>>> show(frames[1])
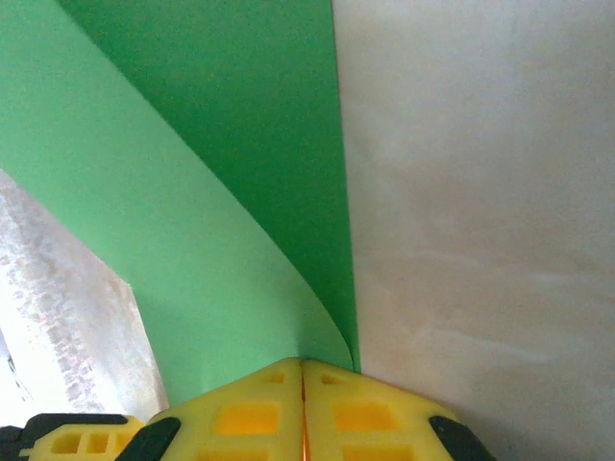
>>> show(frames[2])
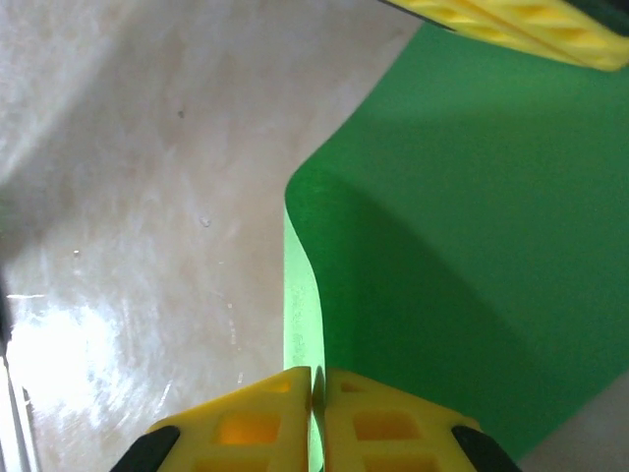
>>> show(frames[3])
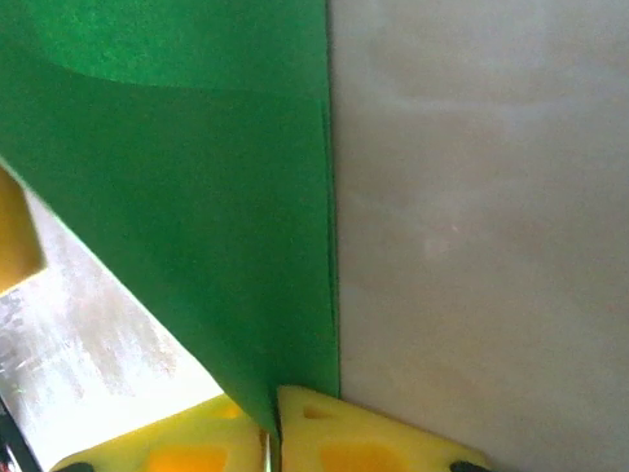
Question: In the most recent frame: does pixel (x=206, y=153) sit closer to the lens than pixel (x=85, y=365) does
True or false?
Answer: True

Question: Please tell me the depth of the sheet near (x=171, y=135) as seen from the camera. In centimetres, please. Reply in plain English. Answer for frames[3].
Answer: Close to 6.4 cm.

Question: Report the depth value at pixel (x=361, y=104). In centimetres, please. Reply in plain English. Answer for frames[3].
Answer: The depth is 6.5 cm.

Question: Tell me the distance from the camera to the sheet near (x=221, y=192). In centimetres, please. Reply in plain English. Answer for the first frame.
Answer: Somewhere near 7.2 cm.

